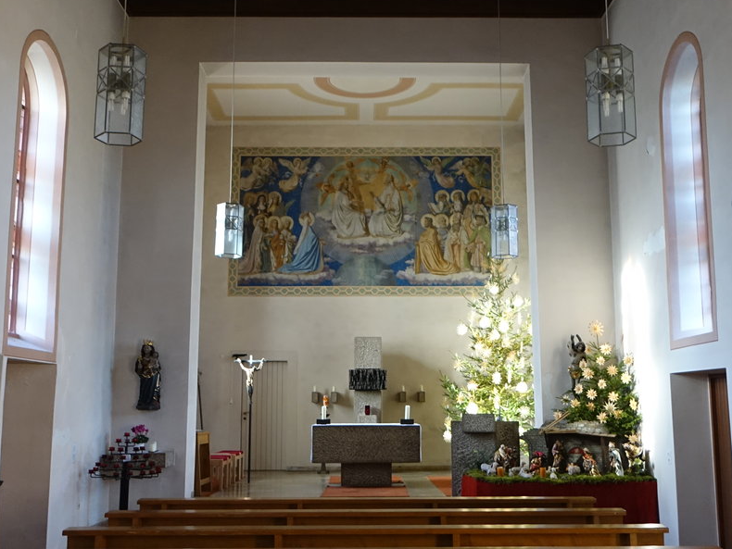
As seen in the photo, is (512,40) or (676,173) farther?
(512,40)

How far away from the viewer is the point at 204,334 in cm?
1656

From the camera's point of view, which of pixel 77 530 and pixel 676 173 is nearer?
pixel 77 530

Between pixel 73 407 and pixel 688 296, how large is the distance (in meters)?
6.54

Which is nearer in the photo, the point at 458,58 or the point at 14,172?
the point at 14,172

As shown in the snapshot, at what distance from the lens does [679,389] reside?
9.18m

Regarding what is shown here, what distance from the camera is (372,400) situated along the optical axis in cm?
1592

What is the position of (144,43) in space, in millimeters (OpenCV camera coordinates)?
(-2897, -3014, 11805)

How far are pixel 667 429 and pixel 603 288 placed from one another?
2.48 metres

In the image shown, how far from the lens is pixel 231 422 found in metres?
16.3

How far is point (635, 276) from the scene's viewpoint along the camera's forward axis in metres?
10.5

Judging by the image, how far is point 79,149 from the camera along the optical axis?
32.3 ft

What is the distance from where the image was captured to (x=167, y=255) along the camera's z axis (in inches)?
445

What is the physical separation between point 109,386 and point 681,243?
22.3ft

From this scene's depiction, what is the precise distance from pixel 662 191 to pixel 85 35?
659 centimetres

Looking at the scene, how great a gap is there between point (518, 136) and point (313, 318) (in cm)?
513

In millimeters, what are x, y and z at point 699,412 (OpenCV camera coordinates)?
(3412, 1414, 9173)

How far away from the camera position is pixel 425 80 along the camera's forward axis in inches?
569

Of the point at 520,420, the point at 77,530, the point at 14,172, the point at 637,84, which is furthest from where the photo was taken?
the point at 520,420

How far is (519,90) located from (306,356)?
6074 mm

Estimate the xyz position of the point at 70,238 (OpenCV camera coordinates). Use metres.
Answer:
(-3.15, -0.39, 9.67)

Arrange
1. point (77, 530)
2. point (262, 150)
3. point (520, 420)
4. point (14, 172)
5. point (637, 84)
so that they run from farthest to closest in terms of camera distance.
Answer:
point (262, 150) → point (520, 420) → point (637, 84) → point (14, 172) → point (77, 530)

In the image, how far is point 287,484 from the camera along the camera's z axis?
1422cm
